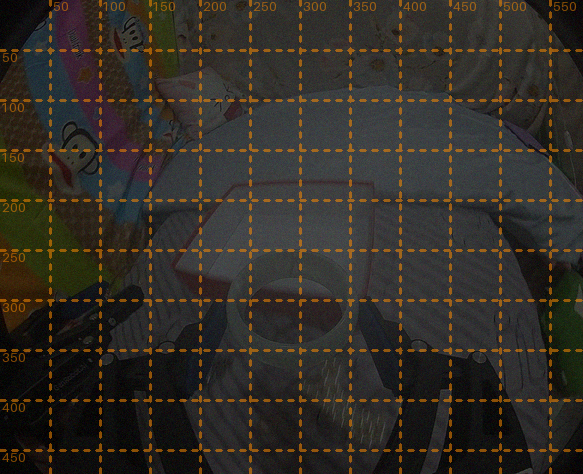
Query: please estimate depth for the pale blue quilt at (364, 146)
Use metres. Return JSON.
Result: {"answer_m": 0.450}
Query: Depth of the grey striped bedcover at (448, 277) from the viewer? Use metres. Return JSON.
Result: {"answer_m": 0.228}
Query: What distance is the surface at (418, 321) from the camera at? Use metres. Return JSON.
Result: {"answer_m": 0.205}
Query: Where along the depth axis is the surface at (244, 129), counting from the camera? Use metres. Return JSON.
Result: {"answer_m": 0.720}
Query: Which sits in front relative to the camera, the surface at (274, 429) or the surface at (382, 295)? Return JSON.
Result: {"answer": "surface at (274, 429)"}
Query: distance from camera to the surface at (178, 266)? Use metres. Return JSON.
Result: {"answer_m": 0.263}
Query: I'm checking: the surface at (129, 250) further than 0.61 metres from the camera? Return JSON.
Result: {"answer": false}
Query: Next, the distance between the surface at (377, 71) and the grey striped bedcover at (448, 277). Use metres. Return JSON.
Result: {"answer_m": 0.991}
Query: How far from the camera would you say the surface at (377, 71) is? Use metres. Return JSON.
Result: {"answer_m": 0.743}
